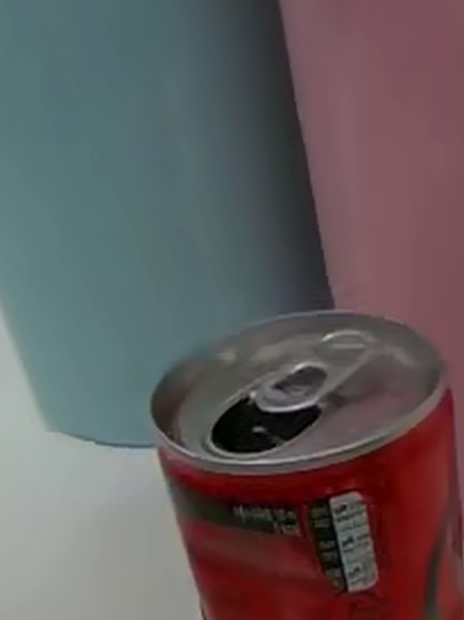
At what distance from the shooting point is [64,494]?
12.89 inches

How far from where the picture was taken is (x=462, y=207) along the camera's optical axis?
21.4 centimetres

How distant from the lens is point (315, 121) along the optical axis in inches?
9.67

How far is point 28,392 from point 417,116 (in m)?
0.254

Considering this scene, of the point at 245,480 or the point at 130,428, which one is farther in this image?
the point at 130,428

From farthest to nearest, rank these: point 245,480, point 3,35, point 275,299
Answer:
point 275,299
point 3,35
point 245,480

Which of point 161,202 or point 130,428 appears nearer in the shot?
point 161,202

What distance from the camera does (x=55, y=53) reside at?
28.4 centimetres

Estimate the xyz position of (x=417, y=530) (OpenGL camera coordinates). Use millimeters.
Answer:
(30, -35, -138)

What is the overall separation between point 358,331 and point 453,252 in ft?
0.219

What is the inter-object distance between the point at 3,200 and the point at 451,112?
0.168 metres

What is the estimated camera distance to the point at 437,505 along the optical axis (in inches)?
5.59

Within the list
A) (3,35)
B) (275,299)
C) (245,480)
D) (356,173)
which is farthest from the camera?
(275,299)

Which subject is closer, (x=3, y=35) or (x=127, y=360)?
(x=3, y=35)

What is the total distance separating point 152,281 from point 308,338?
15.2cm

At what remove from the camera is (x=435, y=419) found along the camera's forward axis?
0.450 ft

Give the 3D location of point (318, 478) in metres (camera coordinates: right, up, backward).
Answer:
(0.013, -0.025, -0.129)

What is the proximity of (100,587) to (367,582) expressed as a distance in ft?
0.508

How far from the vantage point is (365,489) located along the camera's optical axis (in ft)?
0.429

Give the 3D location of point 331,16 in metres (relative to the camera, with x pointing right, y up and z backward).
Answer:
(0.024, 0.069, -0.220)

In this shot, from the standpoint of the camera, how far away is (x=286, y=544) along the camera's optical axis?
0.441 ft

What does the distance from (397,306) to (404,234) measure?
0.076 feet

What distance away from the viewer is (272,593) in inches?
5.52
